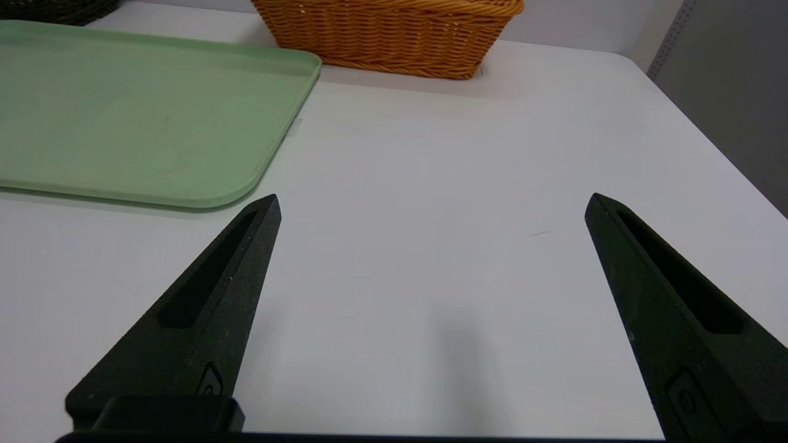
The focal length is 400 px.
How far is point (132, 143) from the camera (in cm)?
30.9
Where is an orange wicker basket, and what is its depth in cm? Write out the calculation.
Location: (420, 37)
Opposite edges: (276, 39), (495, 39)
Size in the image = 495 − 276 = 219 px
True size ≈ 23.9 cm
Depth = focal length × true size ÷ size in the image = 400 × 23.9 ÷ 219 = 43.7 cm
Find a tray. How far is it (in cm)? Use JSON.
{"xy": [146, 119], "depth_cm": 33.7}
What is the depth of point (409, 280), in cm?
23.2
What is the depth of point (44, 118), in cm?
32.5
